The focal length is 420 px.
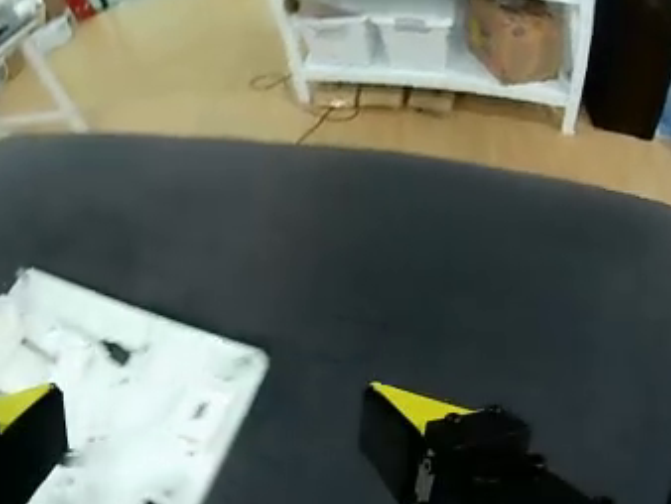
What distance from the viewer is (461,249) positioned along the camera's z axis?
0.324 m

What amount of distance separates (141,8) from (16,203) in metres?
3.057

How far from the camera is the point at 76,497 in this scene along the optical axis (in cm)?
22.9

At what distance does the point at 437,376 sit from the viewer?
269 mm

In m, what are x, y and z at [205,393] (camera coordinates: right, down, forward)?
(-0.087, 0.100, 0.272)

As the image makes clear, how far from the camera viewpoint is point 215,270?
13.53 inches

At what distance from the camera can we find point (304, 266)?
33.5 centimetres

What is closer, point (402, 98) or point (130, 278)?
point (130, 278)

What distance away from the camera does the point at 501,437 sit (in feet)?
0.254

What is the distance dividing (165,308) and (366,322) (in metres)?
0.164

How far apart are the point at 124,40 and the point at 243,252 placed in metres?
2.759

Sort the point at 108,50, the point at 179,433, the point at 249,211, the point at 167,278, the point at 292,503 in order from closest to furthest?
the point at 292,503 → the point at 179,433 → the point at 167,278 → the point at 249,211 → the point at 108,50

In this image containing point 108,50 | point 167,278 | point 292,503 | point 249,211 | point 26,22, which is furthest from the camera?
point 108,50

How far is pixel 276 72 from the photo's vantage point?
5.639 feet

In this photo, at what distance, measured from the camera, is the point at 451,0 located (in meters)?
1.258

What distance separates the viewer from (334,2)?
4.427 ft

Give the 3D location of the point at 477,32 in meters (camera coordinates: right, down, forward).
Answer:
(0.560, -0.773, 1.324)

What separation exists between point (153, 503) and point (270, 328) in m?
0.154

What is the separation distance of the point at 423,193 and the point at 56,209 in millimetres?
416

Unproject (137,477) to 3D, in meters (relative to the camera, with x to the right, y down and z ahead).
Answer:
(-0.129, 0.161, 0.240)

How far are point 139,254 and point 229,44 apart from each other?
1953 mm

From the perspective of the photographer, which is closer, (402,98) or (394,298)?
(394,298)

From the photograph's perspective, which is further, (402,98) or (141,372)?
(402,98)
